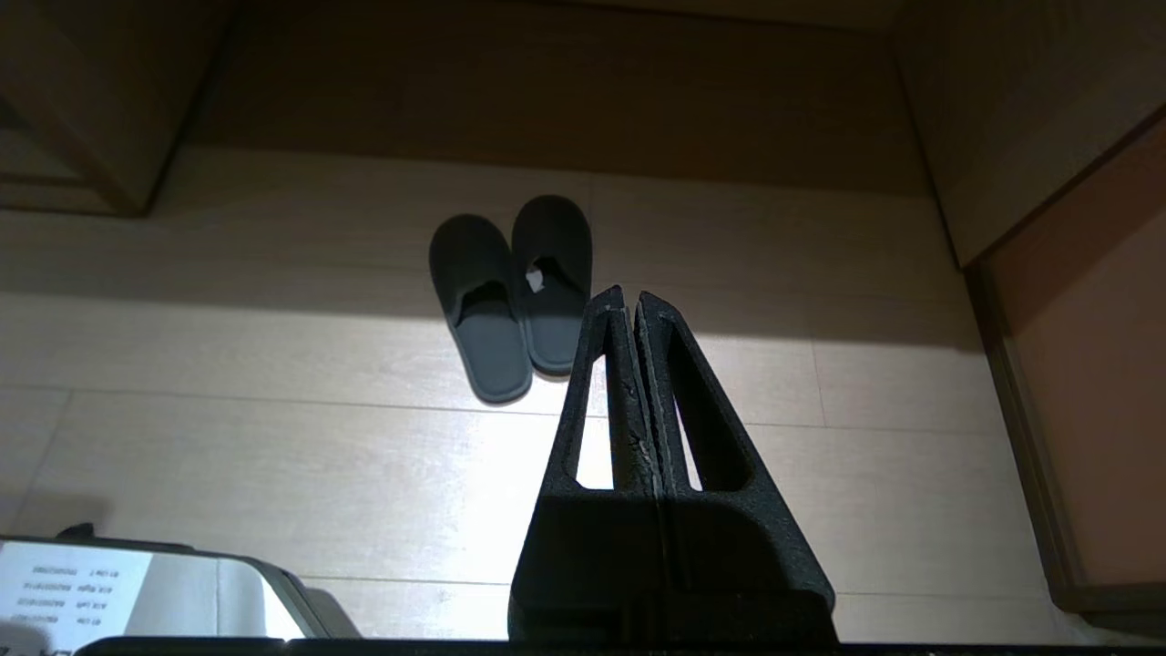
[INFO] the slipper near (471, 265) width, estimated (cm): 9.1
